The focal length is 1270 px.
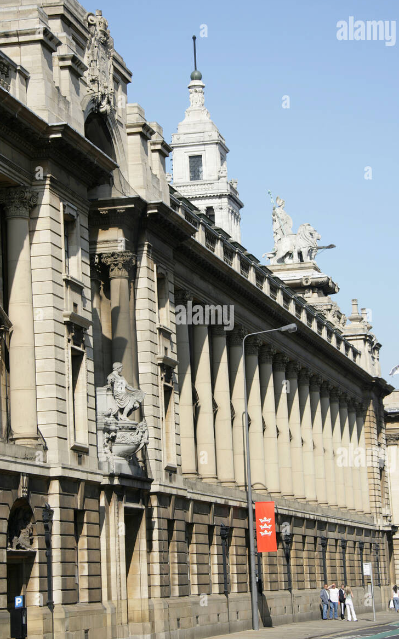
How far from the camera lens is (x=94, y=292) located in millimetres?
46258

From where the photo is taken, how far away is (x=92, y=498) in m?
39.4

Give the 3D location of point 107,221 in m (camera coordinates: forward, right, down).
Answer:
(45.71, -3.31, -3.51)

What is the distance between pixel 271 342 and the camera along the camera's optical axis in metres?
71.3

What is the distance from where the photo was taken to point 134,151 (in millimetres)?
47907

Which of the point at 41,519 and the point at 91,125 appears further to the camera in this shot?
the point at 91,125

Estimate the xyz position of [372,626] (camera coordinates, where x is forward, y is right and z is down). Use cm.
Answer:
(5867, 801, 1423)

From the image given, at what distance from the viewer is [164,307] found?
164ft

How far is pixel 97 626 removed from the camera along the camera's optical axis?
126ft

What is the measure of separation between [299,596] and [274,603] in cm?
562

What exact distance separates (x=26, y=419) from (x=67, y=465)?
6.94 feet

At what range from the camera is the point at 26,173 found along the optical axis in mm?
37850

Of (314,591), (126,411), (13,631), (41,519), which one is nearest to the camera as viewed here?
(13,631)

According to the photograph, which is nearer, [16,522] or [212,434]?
[16,522]

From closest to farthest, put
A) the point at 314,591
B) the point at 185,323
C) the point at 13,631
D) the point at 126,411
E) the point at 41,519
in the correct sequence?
the point at 13,631, the point at 41,519, the point at 126,411, the point at 185,323, the point at 314,591

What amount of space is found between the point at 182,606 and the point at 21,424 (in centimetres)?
1425

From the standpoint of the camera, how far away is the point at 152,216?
47205mm

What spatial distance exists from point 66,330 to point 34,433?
13.3ft

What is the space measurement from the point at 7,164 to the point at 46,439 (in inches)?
315

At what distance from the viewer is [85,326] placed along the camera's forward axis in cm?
4014

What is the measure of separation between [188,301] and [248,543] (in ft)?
42.6

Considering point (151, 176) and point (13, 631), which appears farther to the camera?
point (151, 176)

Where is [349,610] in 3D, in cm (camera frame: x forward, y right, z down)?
(6398, 760, 1471)
